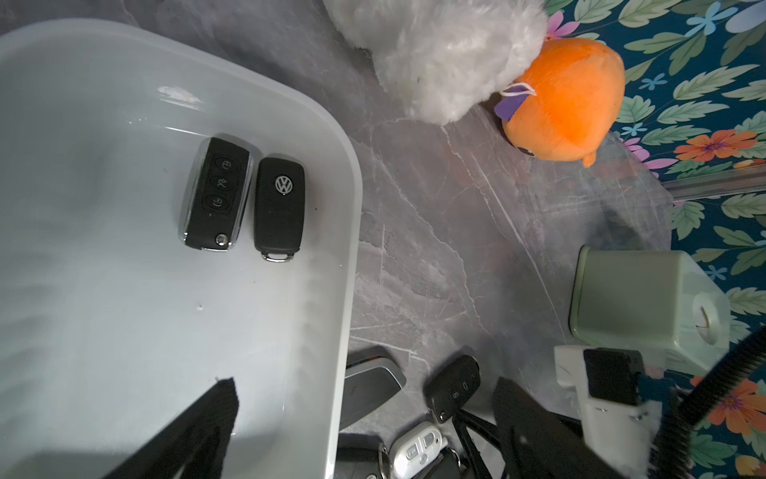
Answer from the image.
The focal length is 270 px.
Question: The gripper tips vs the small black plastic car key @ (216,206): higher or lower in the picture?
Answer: lower

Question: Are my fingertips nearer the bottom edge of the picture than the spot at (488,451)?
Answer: no

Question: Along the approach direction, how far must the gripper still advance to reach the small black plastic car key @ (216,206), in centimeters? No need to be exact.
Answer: 10 centimeters

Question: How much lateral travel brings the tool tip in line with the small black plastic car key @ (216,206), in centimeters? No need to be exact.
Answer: left by 10 centimeters

